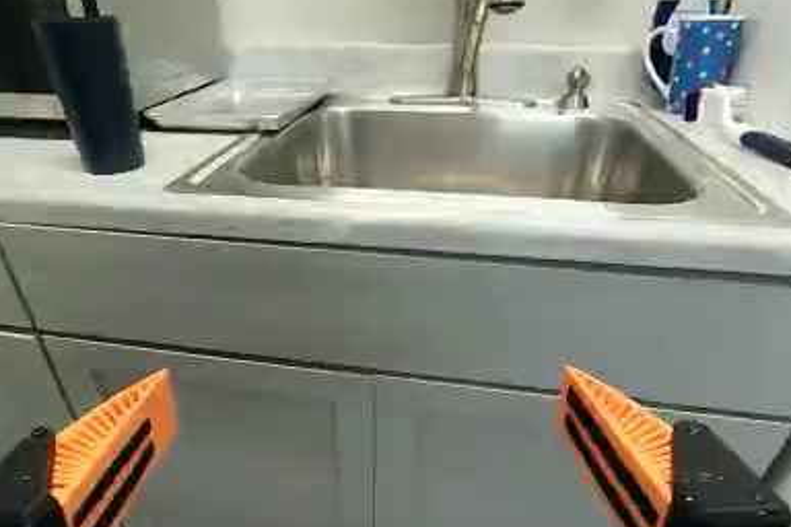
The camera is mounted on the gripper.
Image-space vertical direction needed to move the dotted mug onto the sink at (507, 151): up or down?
down
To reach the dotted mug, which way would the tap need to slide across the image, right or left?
right
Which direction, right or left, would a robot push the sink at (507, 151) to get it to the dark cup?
left
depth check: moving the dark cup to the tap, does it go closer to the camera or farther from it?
farther
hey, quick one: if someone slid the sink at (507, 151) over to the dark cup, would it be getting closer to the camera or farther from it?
closer
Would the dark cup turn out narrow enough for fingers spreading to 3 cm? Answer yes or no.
No.
